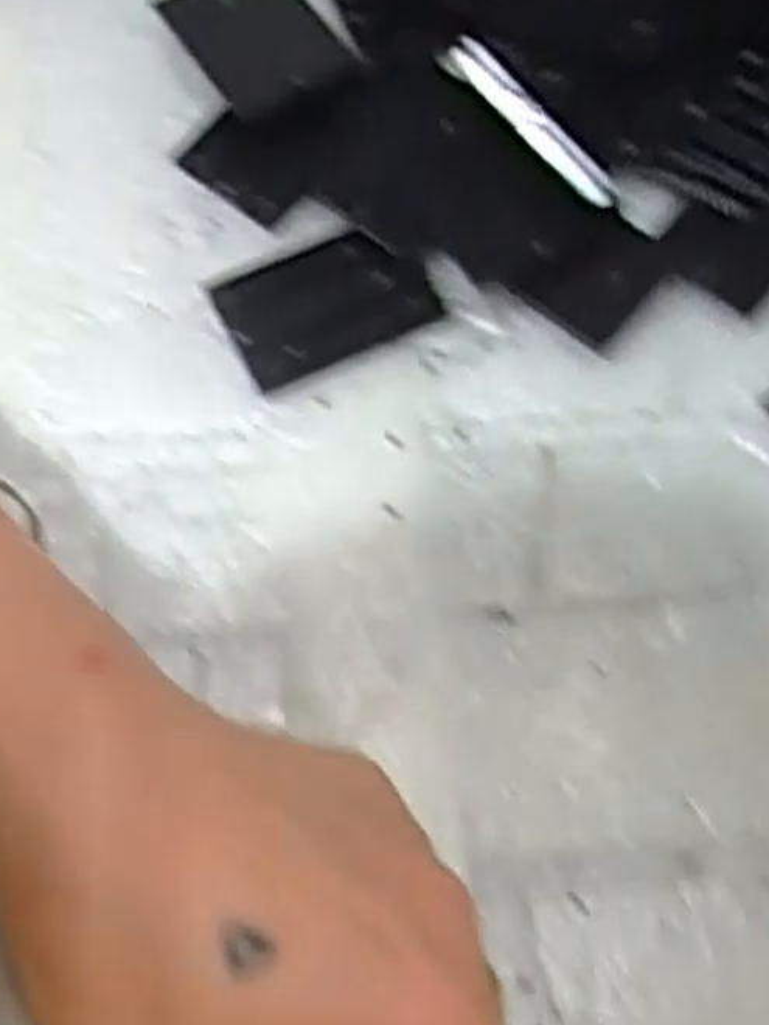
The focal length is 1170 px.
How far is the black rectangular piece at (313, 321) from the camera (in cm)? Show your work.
Edge pixels: (234, 346), (423, 266)
Actual span ≈ 5.3 cm
Span in pixels = √((423 - 234)² + (346 - 266)²) = 205 px
Depth = focal length · actual span / span in pixels = 1170 · 5.3 / 205 = 30.2 cm
